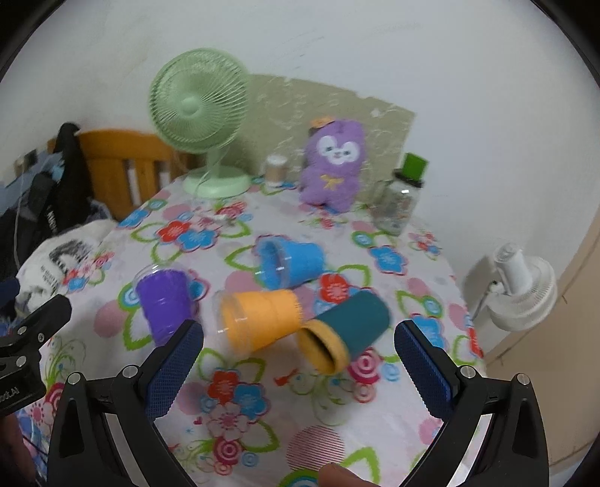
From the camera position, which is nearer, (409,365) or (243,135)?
(409,365)

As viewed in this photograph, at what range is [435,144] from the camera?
0.471 meters

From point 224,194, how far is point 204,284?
260 millimetres

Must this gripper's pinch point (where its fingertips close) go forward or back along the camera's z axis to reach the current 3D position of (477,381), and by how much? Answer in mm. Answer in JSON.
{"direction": "back", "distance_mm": 76}

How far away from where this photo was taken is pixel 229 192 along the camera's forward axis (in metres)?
0.495

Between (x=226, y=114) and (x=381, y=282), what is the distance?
40.2 centimetres

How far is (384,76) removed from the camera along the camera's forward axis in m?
0.392

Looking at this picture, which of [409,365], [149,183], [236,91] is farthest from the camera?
[149,183]

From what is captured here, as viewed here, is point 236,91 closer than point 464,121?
Yes

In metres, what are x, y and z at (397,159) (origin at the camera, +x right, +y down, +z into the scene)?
(0.256, -0.251, 0.522)

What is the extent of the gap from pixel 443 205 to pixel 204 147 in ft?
2.088

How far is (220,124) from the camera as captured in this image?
1.162 feet

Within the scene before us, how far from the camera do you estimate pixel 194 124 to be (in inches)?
13.41

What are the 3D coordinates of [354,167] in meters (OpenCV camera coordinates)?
(0.125, -0.199, 0.480)

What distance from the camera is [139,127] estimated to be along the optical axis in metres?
0.524

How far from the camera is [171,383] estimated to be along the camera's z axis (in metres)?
0.070

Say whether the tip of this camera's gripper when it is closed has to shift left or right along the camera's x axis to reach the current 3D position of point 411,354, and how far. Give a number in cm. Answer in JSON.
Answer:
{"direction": "right", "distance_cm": 4.8}

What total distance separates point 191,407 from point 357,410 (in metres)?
0.176

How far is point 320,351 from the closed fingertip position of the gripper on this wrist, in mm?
149

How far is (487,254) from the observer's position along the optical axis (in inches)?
24.76

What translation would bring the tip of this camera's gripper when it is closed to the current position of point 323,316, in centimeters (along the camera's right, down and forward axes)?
(2.5, 2.7, 10.9)

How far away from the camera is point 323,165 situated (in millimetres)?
478

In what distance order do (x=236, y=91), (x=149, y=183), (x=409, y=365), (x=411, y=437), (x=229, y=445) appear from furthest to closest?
(x=149, y=183) > (x=236, y=91) > (x=411, y=437) > (x=229, y=445) > (x=409, y=365)

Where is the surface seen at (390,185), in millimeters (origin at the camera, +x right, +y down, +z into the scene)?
(198, -153, 454)

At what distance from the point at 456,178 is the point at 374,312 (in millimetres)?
525

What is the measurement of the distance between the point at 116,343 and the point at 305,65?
0.641 m

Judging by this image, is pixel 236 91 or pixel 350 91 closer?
pixel 236 91
